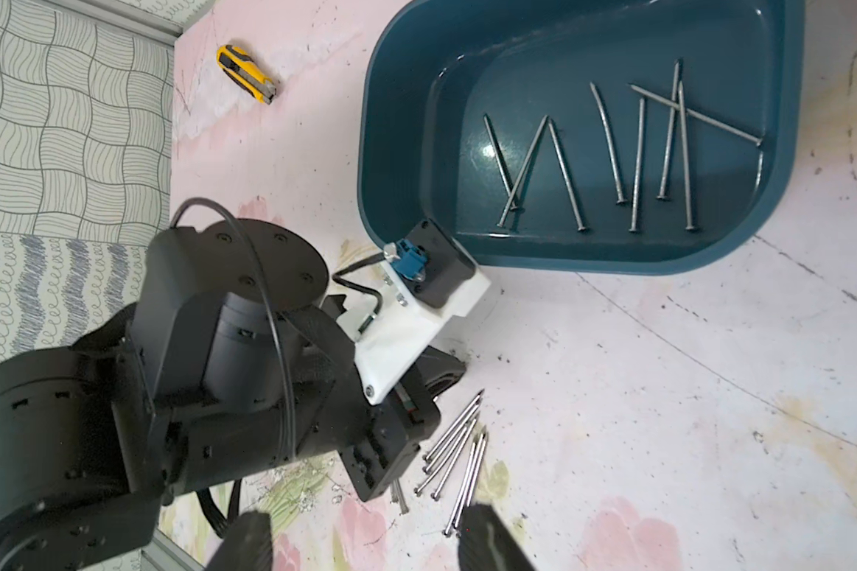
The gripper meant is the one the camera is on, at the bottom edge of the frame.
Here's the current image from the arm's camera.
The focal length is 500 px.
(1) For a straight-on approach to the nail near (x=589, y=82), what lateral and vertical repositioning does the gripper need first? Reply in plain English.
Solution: I'd say 14.1 cm right and 3.8 cm up.
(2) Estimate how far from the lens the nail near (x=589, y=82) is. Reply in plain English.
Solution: It's roughly 30.9 cm from the lens.
